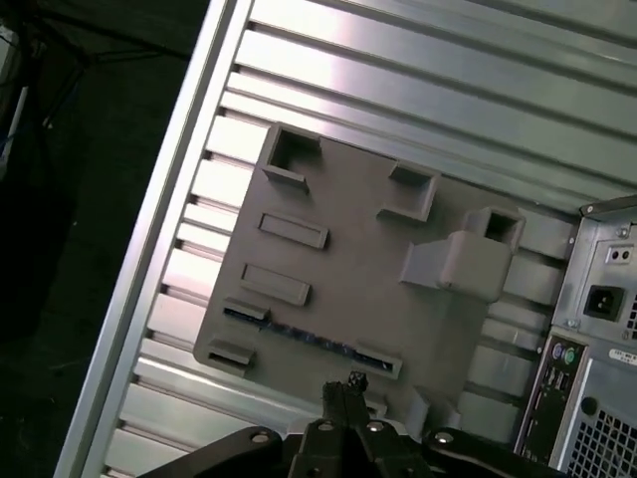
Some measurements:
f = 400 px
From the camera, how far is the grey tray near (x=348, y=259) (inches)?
12.7 inches
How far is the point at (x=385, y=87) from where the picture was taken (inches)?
13.2 inches
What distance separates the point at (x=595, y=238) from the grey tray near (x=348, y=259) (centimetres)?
19.8 centimetres
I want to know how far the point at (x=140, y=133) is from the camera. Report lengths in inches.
44.2 inches
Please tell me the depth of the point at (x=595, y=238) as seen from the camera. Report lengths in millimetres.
312 millimetres
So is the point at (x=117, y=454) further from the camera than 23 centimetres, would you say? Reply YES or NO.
YES
